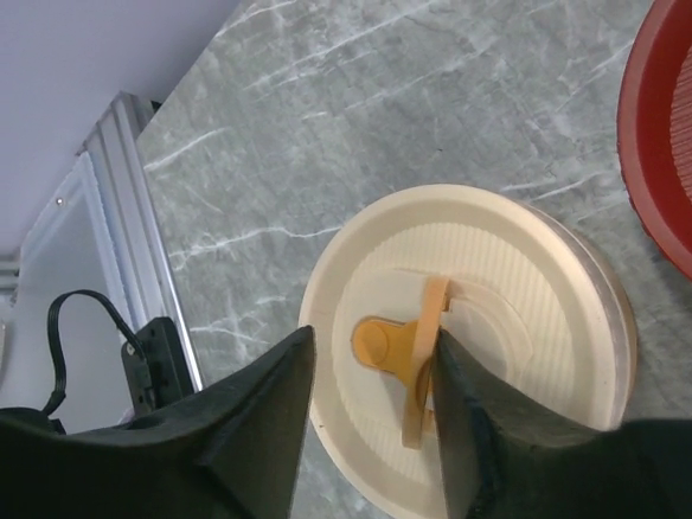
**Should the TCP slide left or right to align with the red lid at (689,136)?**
Right

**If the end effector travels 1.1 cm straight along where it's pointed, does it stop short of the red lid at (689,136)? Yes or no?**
Yes

